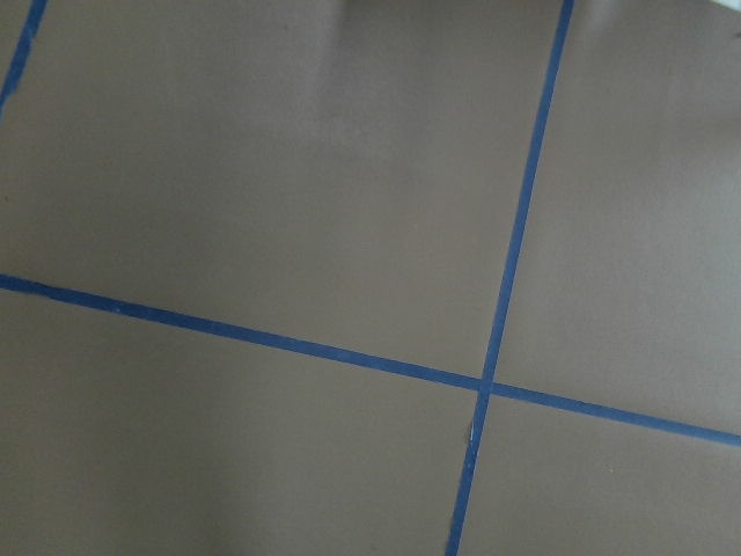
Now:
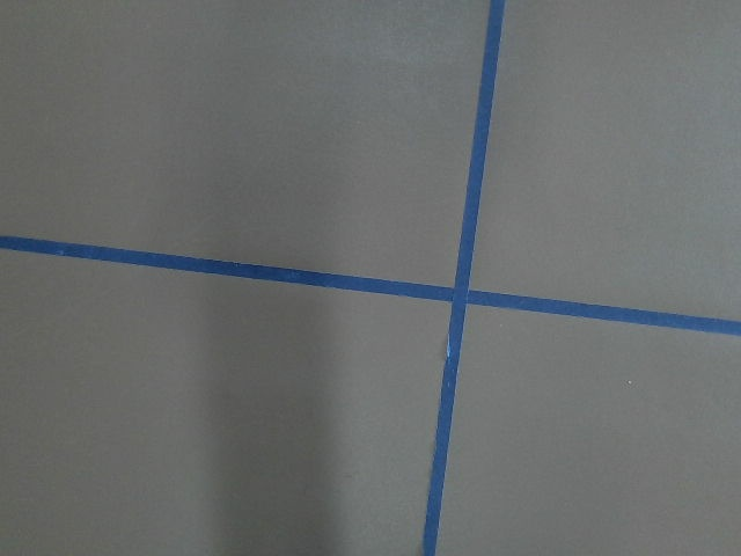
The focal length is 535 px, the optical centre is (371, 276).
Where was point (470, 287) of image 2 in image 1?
[494, 380]
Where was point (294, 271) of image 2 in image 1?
[345, 351]
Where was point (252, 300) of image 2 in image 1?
[303, 375]
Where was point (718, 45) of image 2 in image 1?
[689, 207]
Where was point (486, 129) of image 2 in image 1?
[518, 247]
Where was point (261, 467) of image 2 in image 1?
[292, 537]
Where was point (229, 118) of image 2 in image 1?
[303, 206]
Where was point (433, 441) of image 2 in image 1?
[451, 517]
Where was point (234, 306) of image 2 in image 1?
[285, 379]
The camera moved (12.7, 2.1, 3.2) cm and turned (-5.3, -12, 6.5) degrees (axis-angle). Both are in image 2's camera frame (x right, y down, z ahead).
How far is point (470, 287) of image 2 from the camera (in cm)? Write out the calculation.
Same point in image 1: (494, 380)
Lens distortion: small
Corrected for the turn = (494, 380) rotated by (5.3, 12, -6.5) degrees = (626, 313)
Parallax in x = 626 - 470 = 156 px
Pixels from centre = 626 - 371 = 255 px
Depth = (focal length * move right - pixels from centre * move ahead) / parallax = (535 * 12.7 - 255 * 3.2) / 156 = (6794.5 - 816) / 156 = 5978.5 / 156 = 38.3 cm
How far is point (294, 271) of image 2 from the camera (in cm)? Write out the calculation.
Same point in image 1: (345, 351)
Lens distortion: small
Corrected for the turn = (345, 351) rotated by (5.3, 12, -6.5) degrees = (463, 298)
Parallax in x = 463 - 294 = 169 px
Pixels from centre = 463 - 371 = 92 px
Depth = (focal length * move right - pixels from centre * move ahead) / parallax = (535 * 12.7 - 92 * 3.2) / 169 = (6794.5 - 294.4) / 169 = 6500.1 / 169 = 38.5 cm
